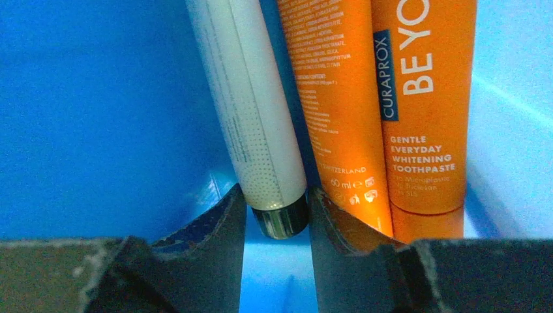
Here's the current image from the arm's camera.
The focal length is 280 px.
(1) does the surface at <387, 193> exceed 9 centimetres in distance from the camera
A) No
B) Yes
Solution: B) Yes
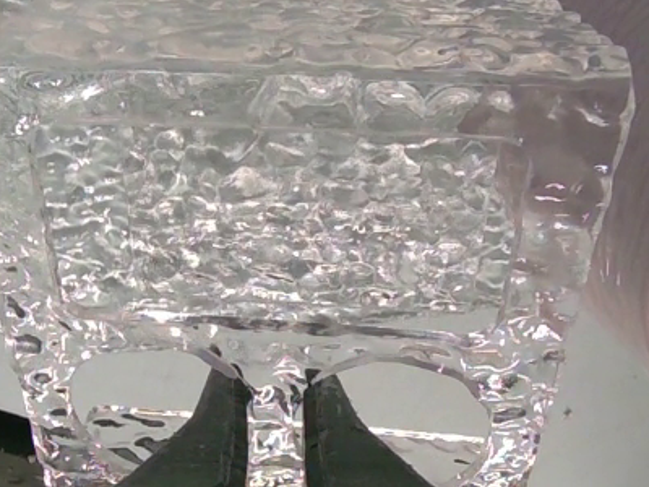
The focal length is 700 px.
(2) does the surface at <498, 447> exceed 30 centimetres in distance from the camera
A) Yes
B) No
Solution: B) No
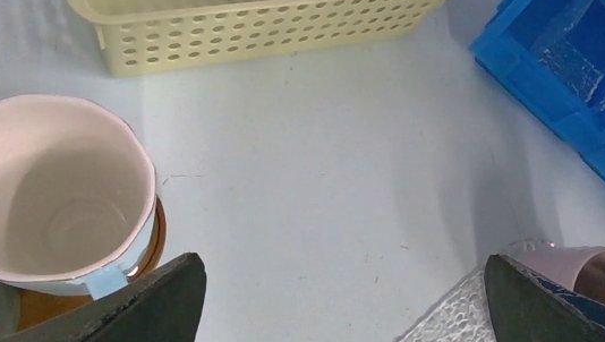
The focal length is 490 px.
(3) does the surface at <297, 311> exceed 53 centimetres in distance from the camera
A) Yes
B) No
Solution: B) No
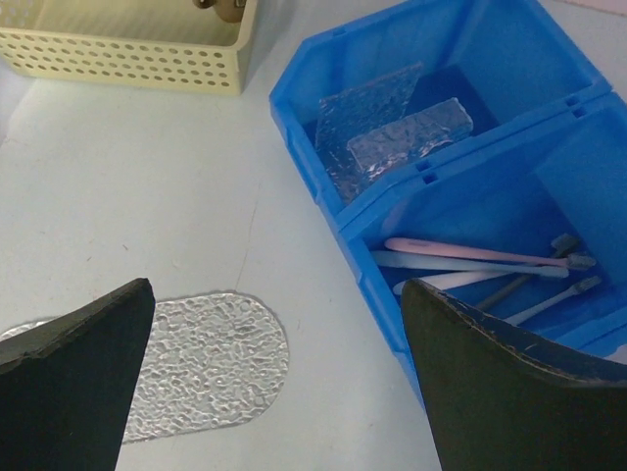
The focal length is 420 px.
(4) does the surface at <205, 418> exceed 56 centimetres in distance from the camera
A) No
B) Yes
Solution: A) No
